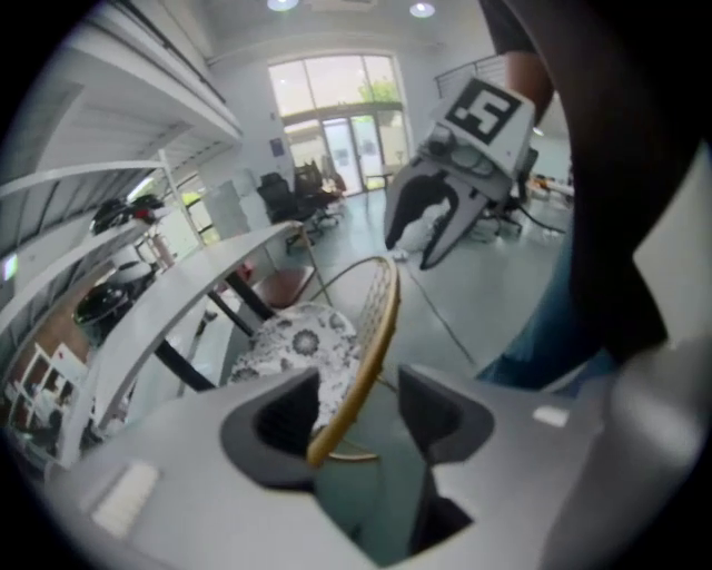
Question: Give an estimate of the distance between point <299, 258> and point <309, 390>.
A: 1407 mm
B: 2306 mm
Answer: B

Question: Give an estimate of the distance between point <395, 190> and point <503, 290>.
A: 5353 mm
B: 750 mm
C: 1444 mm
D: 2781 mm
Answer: C

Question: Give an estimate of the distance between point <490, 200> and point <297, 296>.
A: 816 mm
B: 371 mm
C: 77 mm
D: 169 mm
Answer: A

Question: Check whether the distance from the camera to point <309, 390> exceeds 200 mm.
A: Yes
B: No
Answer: B

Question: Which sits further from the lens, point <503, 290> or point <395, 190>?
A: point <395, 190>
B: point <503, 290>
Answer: B

